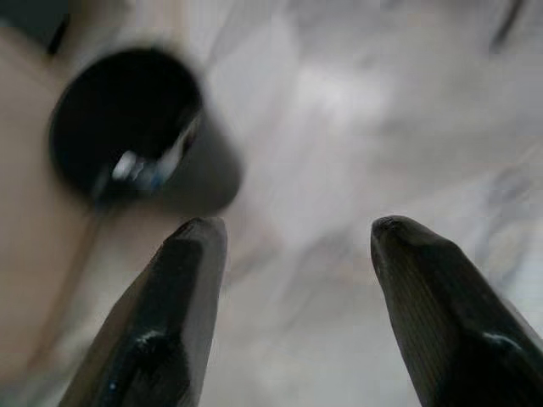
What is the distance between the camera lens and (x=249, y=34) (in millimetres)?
881

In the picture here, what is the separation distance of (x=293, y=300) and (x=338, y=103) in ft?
1.51

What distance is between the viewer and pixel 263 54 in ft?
2.82

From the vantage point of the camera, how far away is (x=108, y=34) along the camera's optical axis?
100.3cm

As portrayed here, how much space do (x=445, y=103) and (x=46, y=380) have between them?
45.64 inches

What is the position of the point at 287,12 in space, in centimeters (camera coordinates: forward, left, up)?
(87.0, -3.3, 47.7)

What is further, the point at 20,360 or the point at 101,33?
the point at 101,33

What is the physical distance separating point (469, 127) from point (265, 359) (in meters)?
0.67

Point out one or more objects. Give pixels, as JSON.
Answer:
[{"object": "bin", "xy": [137, 127]}]

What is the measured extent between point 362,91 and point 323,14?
8.87 inches

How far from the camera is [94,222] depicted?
884 mm

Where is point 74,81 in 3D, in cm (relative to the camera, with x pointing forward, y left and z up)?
(61.2, 35.6, 21.2)

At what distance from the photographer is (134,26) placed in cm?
98.2

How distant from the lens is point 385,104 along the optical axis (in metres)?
0.80

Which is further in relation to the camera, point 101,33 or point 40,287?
point 101,33

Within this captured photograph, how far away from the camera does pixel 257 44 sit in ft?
2.85

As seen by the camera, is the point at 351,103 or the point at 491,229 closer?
the point at 491,229

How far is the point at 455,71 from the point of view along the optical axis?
796 millimetres
